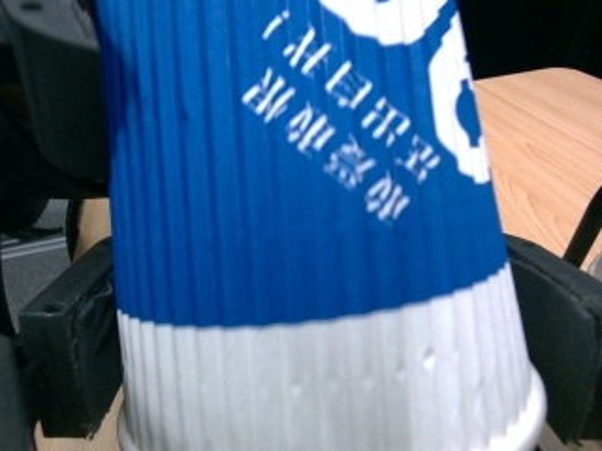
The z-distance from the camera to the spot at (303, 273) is 4.5 centimetres.
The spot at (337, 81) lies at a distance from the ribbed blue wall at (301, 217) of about 1.5 centimetres.
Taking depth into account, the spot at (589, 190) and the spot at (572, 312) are 33.8 centimetres apart.
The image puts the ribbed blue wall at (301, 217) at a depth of 4.4 centimetres.
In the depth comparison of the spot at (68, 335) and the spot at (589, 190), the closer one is the spot at (68, 335).
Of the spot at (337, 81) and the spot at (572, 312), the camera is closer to the spot at (337, 81).
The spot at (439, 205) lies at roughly 4.5 centimetres from the camera.
